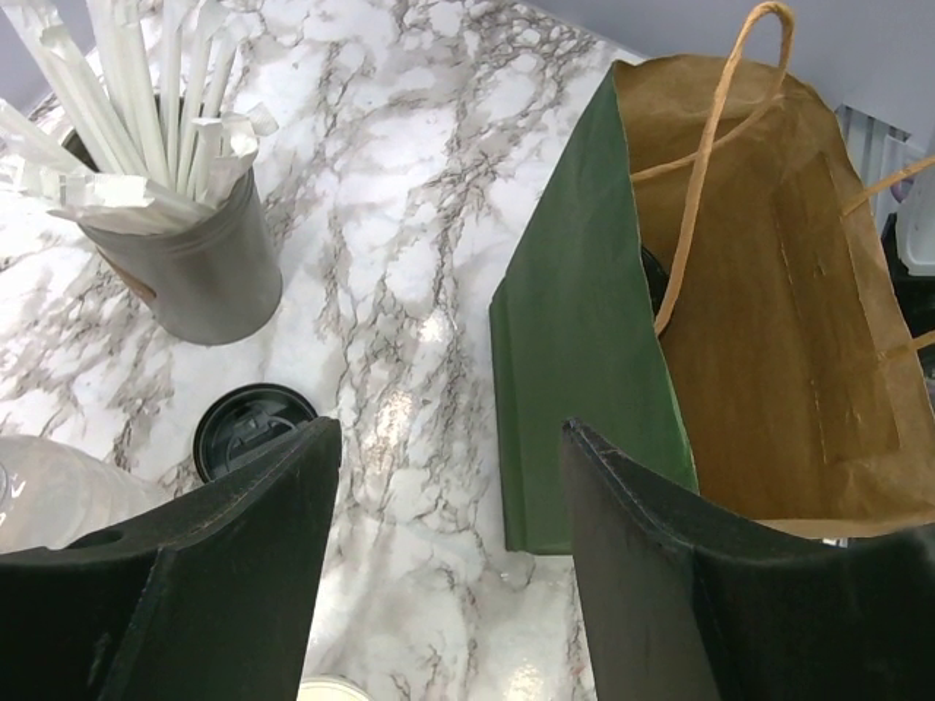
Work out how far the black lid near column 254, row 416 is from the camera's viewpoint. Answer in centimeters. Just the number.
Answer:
43.8
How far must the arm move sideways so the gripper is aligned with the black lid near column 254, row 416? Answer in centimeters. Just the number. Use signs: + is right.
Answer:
-16.0
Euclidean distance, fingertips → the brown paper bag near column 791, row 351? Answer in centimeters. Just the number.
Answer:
22.7
